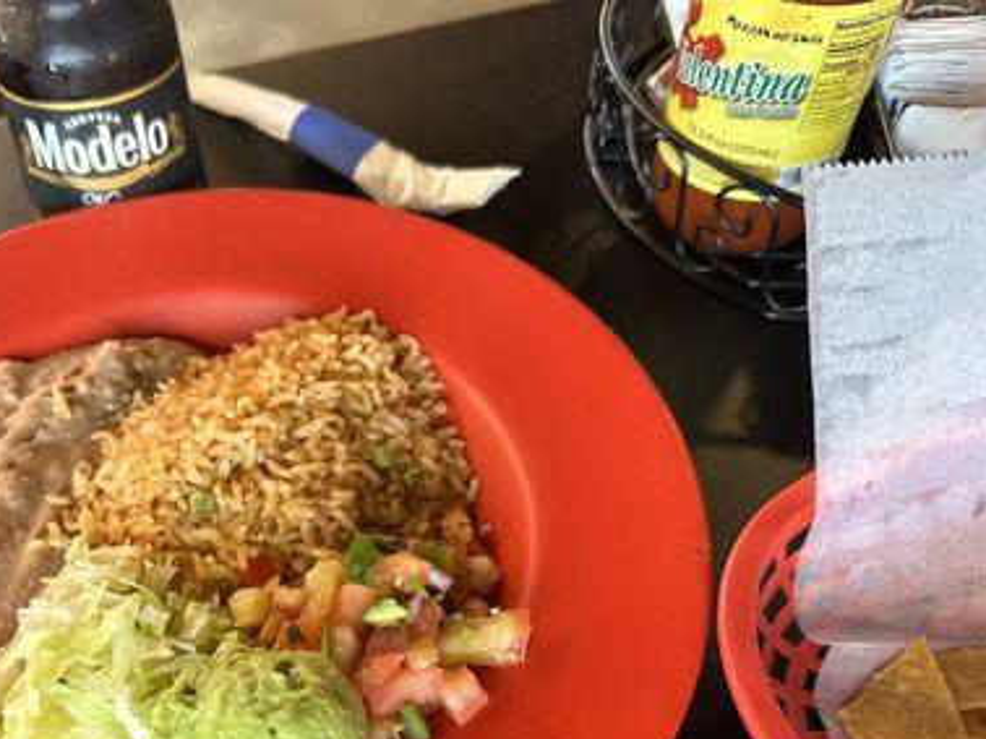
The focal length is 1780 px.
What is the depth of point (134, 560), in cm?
55.9
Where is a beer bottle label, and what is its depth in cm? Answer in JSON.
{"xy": [105, 144], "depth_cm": 60.5}
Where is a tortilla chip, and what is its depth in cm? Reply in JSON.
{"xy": [906, 714], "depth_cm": 47.1}
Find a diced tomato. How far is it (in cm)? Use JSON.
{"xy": [486, 638], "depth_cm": 51.0}
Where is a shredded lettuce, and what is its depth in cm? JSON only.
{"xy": [76, 698], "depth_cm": 52.3}
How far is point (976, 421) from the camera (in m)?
0.486
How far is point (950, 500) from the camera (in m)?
0.495
